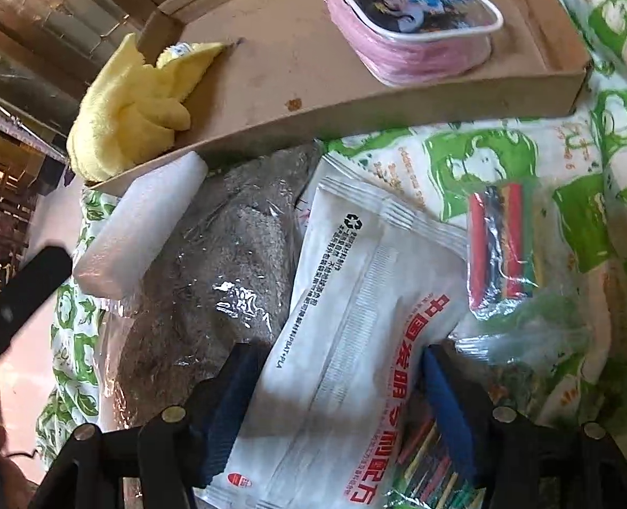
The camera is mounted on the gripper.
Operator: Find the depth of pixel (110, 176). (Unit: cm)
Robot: Somewhere near 18.0 cm.
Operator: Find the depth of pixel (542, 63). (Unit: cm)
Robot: Somewhere near 11.1 cm.
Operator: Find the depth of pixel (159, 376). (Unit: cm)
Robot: Somewhere near 12.5 cm.
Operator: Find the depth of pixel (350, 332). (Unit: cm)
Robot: Somewhere near 10.0 cm.
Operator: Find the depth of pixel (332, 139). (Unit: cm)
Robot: Somewhere near 14.6 cm.
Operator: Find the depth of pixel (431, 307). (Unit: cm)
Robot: Somewhere near 10.5 cm.
